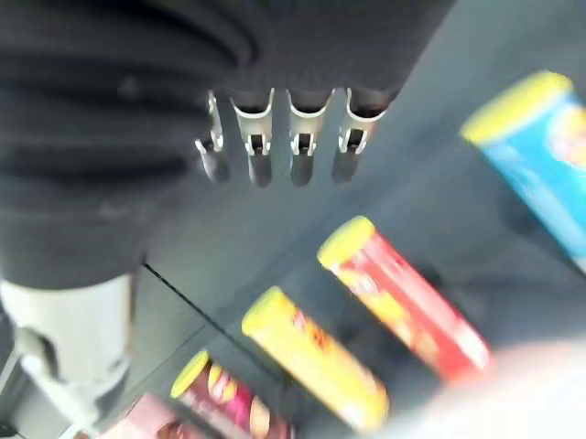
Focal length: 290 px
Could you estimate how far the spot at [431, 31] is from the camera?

Somewhere near 6.0 cm.

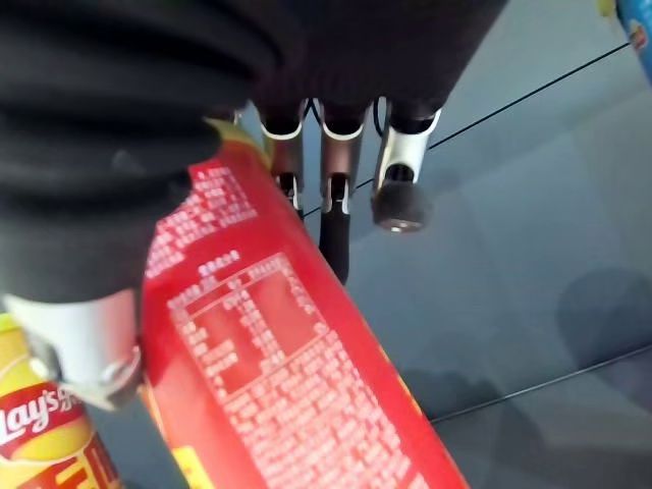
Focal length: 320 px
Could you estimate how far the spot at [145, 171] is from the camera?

Somewhere near 4.6 cm.

